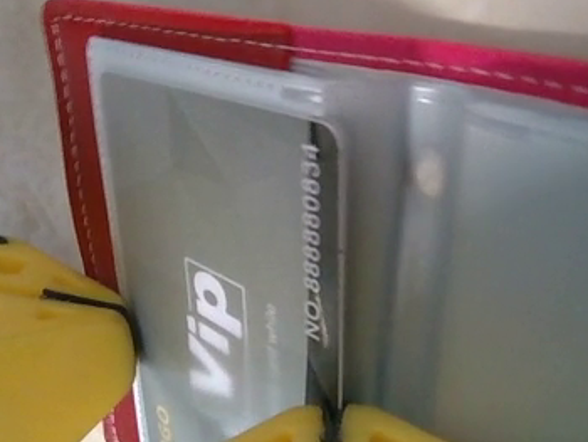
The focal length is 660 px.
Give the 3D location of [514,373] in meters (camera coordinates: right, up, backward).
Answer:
(0.027, -0.019, -0.080)

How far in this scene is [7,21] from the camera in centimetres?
15.8

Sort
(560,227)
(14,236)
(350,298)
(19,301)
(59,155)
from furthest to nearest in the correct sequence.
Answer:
1. (14,236)
2. (59,155)
3. (19,301)
4. (350,298)
5. (560,227)

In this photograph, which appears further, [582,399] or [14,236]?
[14,236]

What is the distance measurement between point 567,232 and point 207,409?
0.070m

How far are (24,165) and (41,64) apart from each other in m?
0.030

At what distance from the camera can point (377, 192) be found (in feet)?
0.280

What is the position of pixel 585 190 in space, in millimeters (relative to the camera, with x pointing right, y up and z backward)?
(31, 3, -69)

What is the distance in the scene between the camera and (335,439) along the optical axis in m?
0.081

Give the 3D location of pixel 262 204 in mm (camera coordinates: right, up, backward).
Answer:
(-4, 2, -90)

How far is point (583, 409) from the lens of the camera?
75 millimetres

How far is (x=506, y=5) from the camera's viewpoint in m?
0.072

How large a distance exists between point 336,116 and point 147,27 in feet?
0.133

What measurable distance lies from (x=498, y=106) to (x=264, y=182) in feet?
0.105

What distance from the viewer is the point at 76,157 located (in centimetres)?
12.7

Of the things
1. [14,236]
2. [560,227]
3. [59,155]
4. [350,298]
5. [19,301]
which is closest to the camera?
[560,227]

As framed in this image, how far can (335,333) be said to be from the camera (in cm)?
8.9

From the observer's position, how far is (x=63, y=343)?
113mm

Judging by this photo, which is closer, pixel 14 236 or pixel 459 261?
pixel 459 261

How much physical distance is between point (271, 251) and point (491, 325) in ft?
0.101

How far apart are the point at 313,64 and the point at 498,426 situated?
0.169ft

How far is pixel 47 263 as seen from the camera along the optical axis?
136mm

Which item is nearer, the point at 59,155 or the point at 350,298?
the point at 350,298
